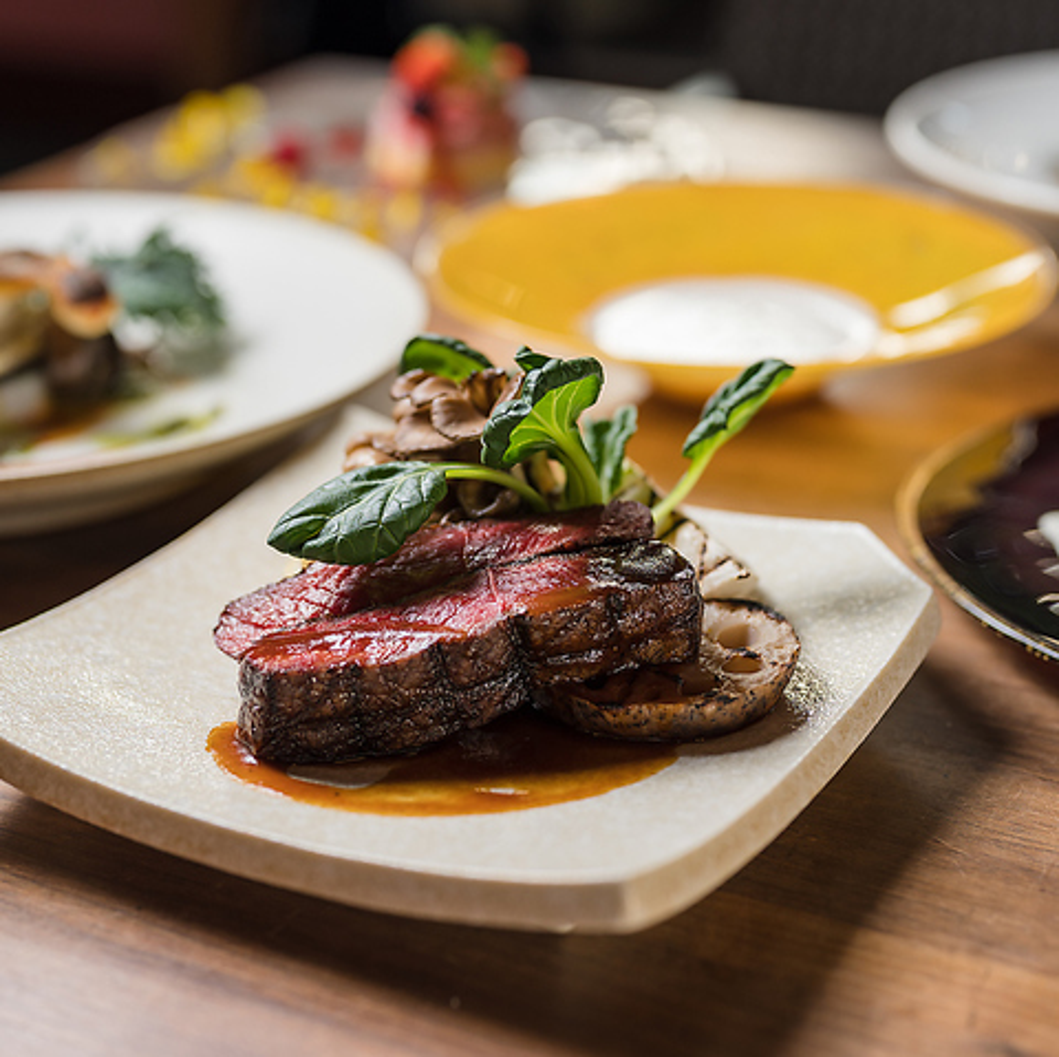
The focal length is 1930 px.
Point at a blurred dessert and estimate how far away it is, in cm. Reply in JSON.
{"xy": [446, 113], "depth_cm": 83.6}
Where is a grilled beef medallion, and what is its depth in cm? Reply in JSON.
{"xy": [464, 652], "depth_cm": 37.1}
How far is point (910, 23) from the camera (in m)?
1.10
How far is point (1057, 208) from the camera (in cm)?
57.9
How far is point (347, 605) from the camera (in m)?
0.39
